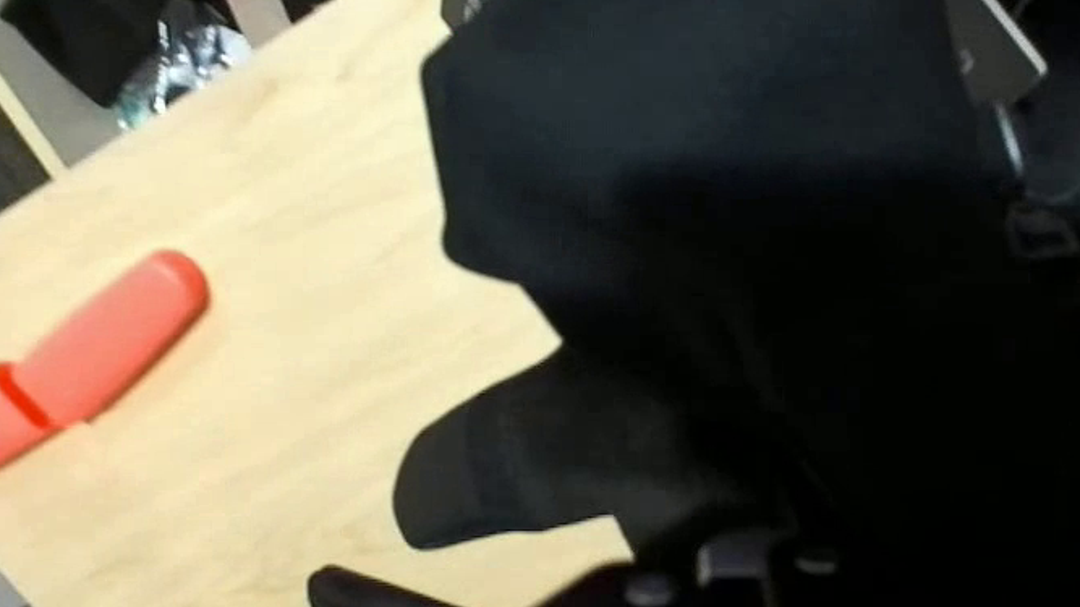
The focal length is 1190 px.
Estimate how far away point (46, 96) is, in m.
0.704
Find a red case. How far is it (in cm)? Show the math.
Position in the image: (106, 345)
Edge pixels: (27, 352), (79, 425)
Size in pixels = sqrt((79 - 27)^2 + (425 - 352)^2) = 90 px
Real size: about 4.3 cm
Distance = focal length * real size / size in pixels = 1190 * 4.3 / 90 = 56.9 cm
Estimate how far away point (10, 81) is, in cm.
68.7
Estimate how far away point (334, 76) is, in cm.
51.6
